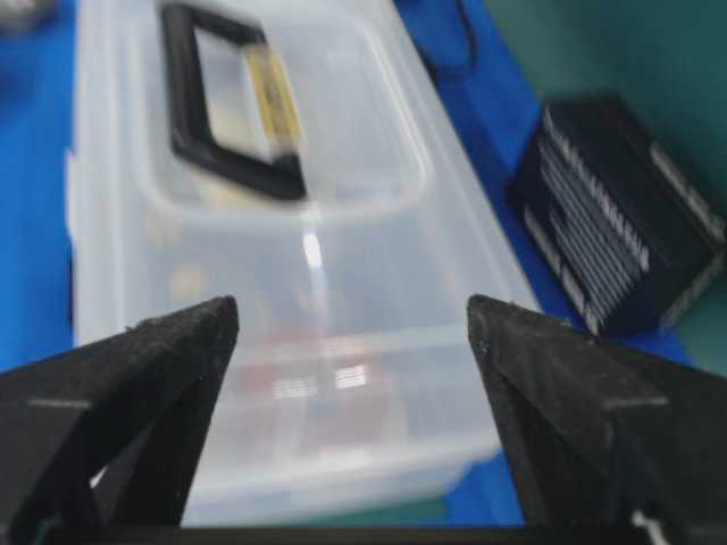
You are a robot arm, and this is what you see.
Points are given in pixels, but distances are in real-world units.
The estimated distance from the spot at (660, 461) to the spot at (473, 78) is 22.5 inches.
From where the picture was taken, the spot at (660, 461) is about 3.2 inches away.
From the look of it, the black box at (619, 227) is 15.6 inches from the camera.
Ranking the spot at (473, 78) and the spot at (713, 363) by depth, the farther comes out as the spot at (473, 78).
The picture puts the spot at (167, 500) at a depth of 5.0 inches.
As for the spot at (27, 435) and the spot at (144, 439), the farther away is the spot at (144, 439).
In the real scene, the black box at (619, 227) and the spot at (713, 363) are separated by 4.2 inches, point to point.
